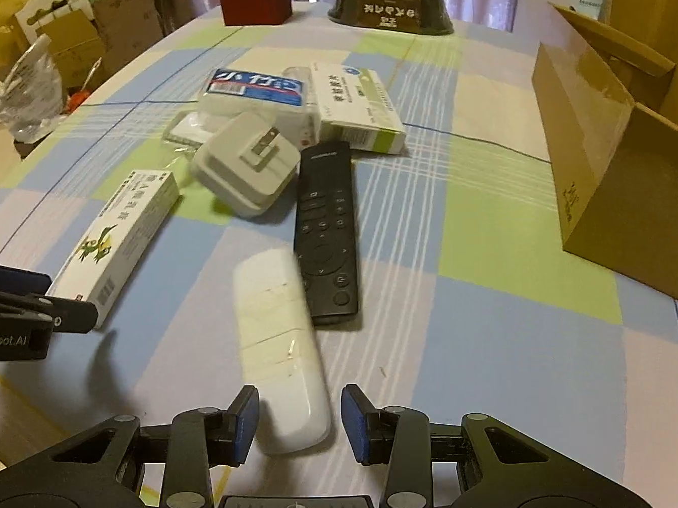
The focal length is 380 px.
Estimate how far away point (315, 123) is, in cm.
27.0
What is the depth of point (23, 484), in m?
0.049
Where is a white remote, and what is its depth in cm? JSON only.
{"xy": [281, 360], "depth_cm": 16.8}
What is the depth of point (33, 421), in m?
0.188
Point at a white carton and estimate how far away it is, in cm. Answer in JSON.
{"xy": [99, 266], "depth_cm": 21.4}
